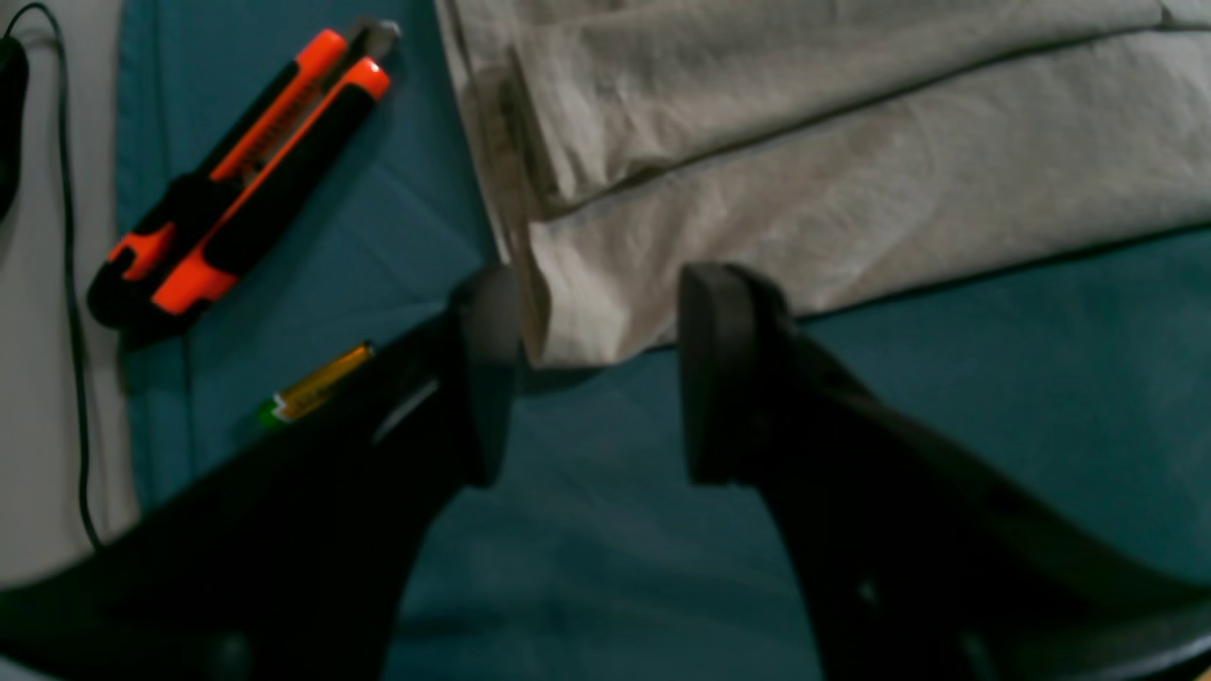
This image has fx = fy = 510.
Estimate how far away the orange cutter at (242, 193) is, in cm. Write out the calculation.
True size ≈ 16.0 cm
Edges: (113, 328), (398, 32)
Size in pixels = √((398 - 113)² + (328 - 32)²) = 411 px
Depth = focal length × true size / size in pixels = 510 × 16.0 / 411 = 19.9 cm
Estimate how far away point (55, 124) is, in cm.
22.5
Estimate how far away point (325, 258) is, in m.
0.21
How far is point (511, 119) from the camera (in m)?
0.20
